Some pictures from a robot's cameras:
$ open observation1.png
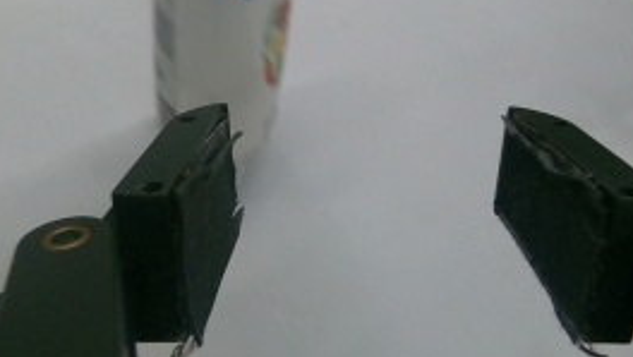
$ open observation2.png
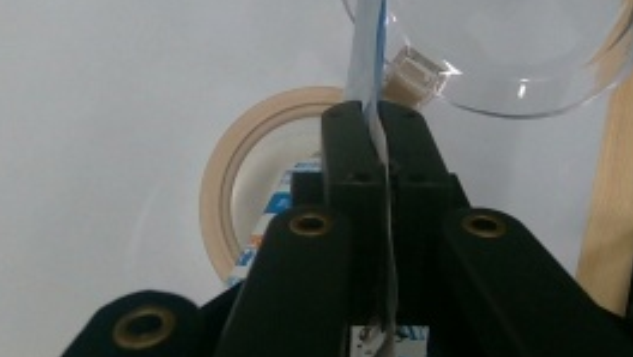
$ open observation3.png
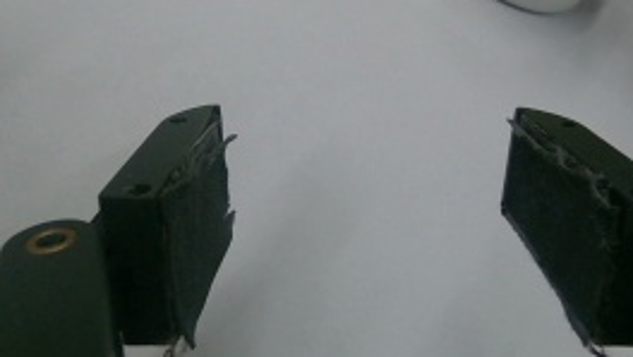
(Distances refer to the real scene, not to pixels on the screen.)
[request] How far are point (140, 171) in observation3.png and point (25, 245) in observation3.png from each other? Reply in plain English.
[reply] Somewhere around 18 mm.
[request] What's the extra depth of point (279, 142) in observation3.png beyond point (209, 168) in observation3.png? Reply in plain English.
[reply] Roughly 78 mm farther from the camera.
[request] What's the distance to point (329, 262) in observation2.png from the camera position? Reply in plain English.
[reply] It's roughly 71 mm from the lens.
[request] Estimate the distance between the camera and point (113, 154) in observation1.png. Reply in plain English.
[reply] Approximately 227 mm.
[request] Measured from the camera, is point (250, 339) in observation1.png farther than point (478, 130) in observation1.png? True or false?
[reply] false
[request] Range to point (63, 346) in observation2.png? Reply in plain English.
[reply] Roughly 236 mm.
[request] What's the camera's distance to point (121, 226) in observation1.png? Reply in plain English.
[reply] Maybe 77 mm.
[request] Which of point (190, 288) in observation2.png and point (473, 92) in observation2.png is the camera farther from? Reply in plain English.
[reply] That would be point (190, 288) in observation2.png.
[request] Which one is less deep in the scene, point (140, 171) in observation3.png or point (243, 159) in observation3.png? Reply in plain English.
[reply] Closer: point (140, 171) in observation3.png
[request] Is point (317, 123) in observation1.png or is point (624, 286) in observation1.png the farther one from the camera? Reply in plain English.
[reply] Point (317, 123) in observation1.png is the more distant one.
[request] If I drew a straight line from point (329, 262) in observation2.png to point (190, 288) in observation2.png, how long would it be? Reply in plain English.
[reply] I get 191 mm.
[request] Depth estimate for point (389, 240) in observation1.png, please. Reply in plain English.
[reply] The camera is 226 mm from point (389, 240) in observation1.png.
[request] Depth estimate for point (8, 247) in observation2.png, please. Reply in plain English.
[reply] It's about 241 mm away.
